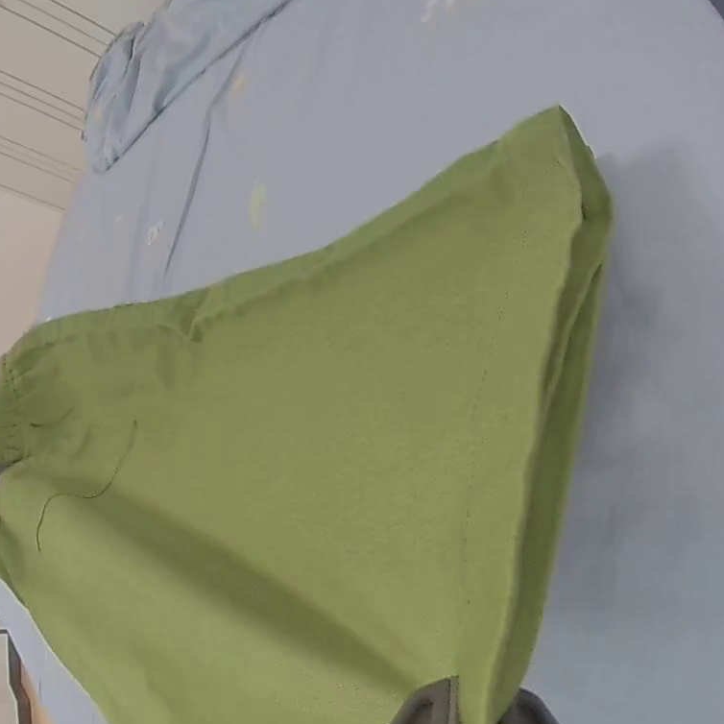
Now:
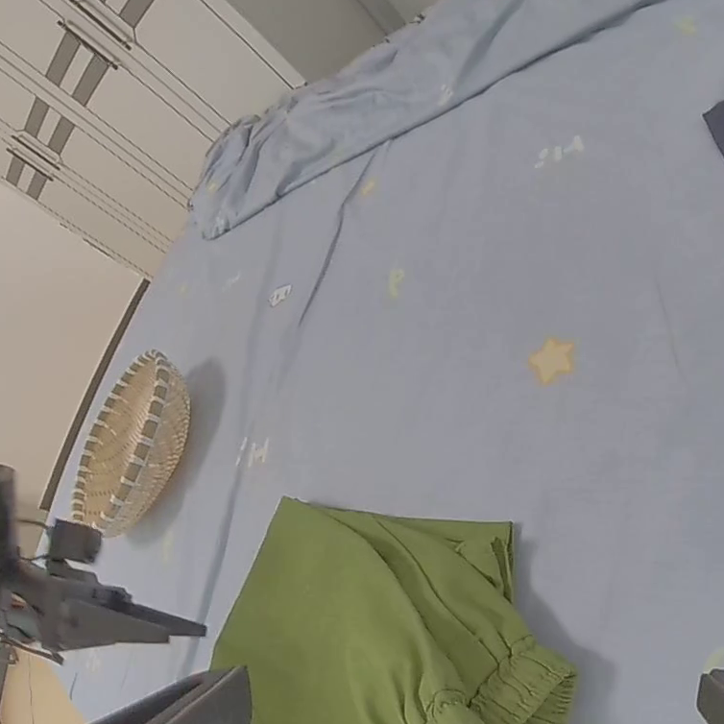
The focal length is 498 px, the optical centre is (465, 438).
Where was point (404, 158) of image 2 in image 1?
[278, 39]
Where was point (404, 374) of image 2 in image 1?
hidden
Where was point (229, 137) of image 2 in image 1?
[112, 52]
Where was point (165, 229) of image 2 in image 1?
[79, 164]
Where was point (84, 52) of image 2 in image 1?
out of view
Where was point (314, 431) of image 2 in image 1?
hidden
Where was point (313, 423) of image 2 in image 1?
hidden
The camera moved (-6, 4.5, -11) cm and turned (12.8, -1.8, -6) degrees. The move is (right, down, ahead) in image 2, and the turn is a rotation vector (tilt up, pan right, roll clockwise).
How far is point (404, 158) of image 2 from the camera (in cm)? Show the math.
Same point in image 1: (278, 39)
Lens distortion: too large to triangulate
Estimated depth ≈ 61.3 cm
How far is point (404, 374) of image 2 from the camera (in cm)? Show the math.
Same point in image 1: hidden, so can't triangulate
Estimated depth ≈ 41.9 cm
